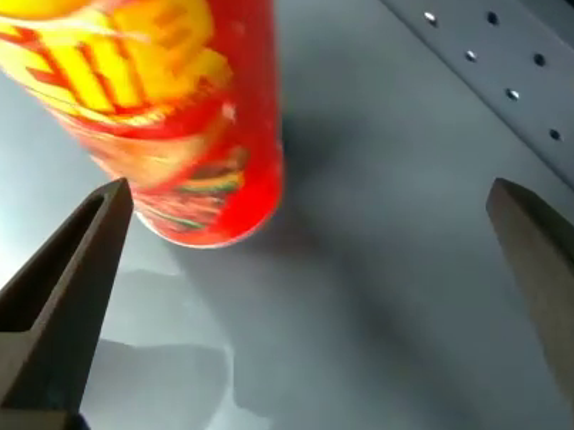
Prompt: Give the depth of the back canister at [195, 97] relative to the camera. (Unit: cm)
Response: The back canister at [195, 97] sits about 10.1 cm away.

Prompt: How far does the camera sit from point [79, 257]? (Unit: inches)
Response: I'd estimate 3.5 in.

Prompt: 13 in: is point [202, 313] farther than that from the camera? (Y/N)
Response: N

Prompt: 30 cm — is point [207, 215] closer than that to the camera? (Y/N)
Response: Y

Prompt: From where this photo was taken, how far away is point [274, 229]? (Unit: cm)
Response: The depth is 19.7 cm.

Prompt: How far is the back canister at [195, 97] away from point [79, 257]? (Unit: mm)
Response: Somewhere around 41 mm.

